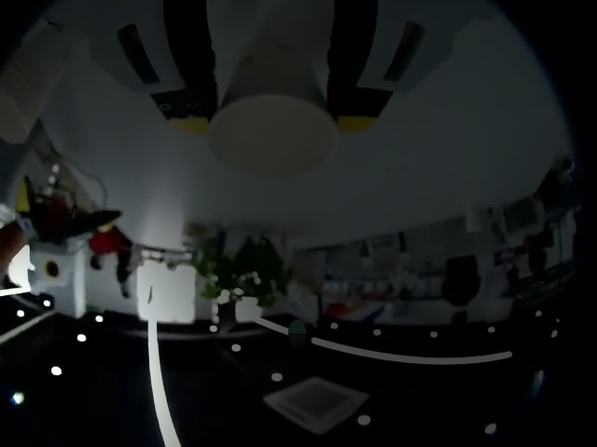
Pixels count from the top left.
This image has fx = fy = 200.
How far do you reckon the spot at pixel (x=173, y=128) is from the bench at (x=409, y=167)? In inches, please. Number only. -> 15.1
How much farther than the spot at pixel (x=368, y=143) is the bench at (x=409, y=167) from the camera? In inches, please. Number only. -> 1.7
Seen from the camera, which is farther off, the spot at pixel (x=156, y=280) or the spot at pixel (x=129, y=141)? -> spot at pixel (x=156, y=280)
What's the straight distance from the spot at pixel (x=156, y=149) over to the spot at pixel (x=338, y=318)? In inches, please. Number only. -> 244.5
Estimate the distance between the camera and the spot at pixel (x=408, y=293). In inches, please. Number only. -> 145.8
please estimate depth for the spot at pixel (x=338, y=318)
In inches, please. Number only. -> 206.7
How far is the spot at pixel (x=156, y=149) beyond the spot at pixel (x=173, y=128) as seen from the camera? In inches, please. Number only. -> 1.5
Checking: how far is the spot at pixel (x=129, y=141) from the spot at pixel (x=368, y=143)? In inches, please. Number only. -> 14.0
